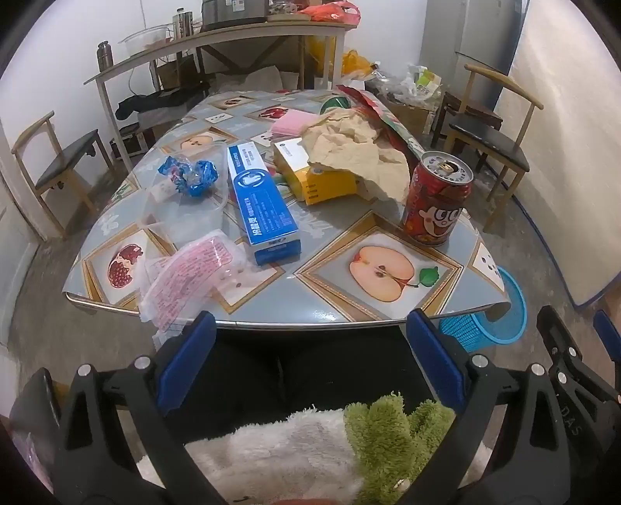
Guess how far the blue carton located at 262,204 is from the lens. 9 inches
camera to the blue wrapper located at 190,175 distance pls 11 inches
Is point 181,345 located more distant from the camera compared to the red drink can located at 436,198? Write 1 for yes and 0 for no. 0
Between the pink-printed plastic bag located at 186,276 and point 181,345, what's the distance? 5 inches
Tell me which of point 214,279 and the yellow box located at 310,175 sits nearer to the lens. Point 214,279
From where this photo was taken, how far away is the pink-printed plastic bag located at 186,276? 7 inches
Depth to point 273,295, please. 8 inches
